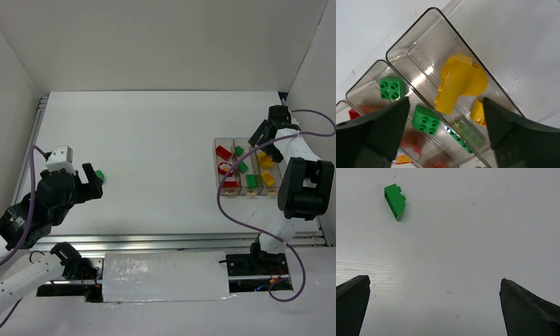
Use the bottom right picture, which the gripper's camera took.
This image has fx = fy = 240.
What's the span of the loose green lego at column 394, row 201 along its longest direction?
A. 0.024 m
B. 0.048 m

B

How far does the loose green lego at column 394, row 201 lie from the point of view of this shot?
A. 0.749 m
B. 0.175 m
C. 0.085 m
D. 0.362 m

D

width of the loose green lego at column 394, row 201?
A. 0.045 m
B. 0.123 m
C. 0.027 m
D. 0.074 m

C

